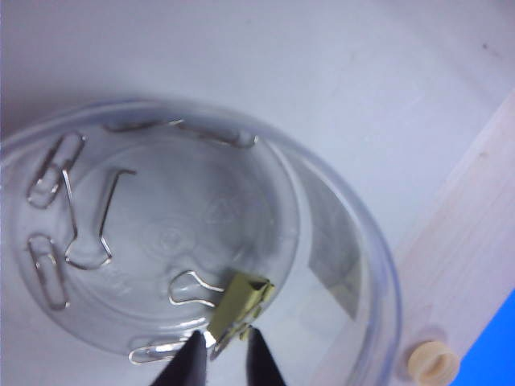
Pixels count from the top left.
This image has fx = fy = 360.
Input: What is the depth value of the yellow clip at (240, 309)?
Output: 13.1 centimetres
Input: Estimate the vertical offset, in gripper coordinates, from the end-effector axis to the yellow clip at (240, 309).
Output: down 2.1 centimetres
